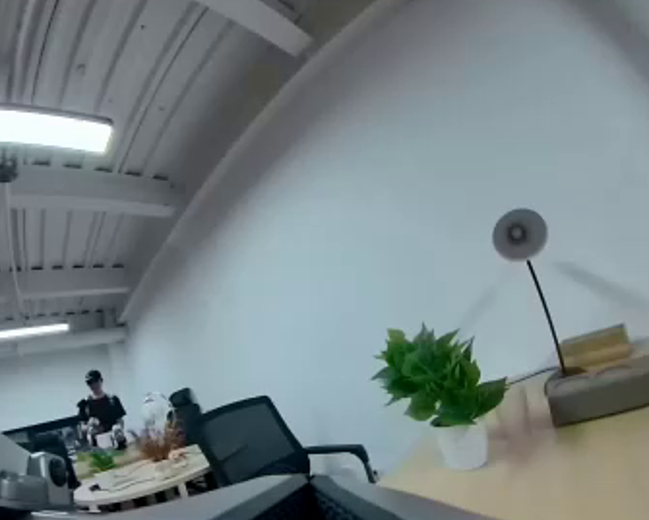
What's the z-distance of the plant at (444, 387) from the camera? around 0.45 m
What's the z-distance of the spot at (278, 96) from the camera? around 1.72 m
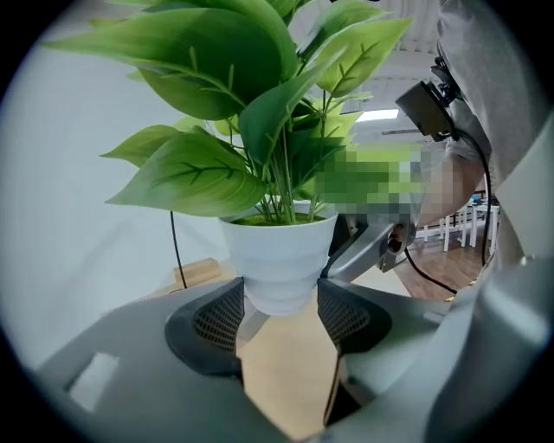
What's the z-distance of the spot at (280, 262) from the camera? around 0.07 m
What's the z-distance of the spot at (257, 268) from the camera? around 0.08 m
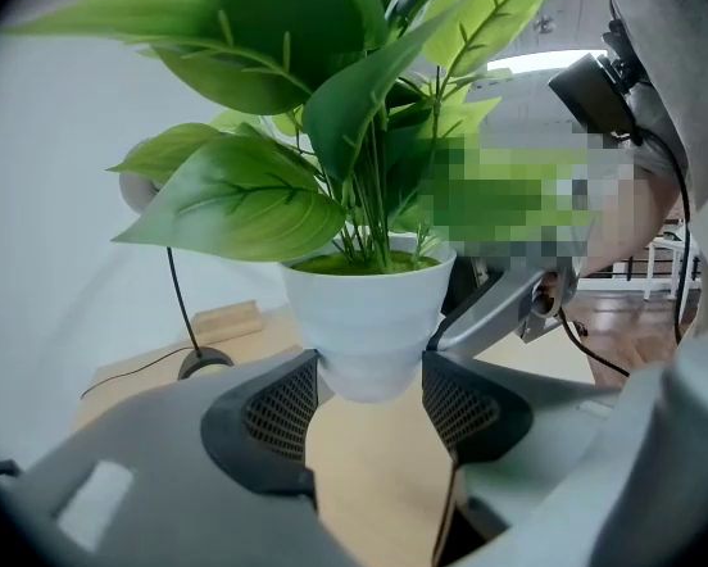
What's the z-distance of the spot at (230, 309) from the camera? around 0.59 m
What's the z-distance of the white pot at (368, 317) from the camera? around 0.07 m
